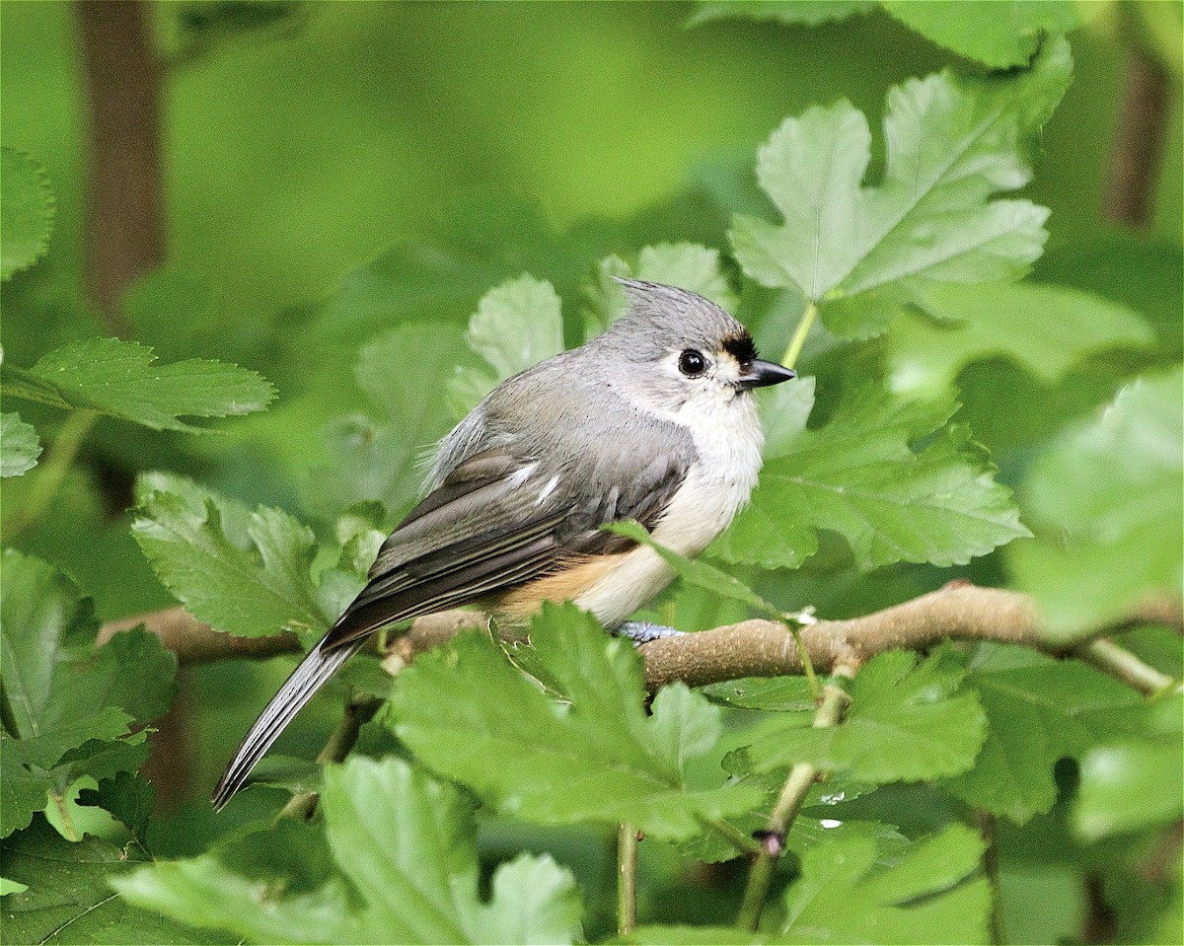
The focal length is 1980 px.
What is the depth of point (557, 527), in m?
0.376
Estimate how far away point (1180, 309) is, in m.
0.416
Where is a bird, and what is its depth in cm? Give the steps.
Location: (562, 488)
Opposite edges: (217, 786), (752, 346)
Apparent size = sqrt((752 - 217)^2 + (786 - 346)^2) = 693 px
Real size: about 13.3 cm
Depth = focal length * real size / apparent size = 1980 * 13.3 / 693 = 38.0 cm
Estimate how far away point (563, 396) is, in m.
0.387
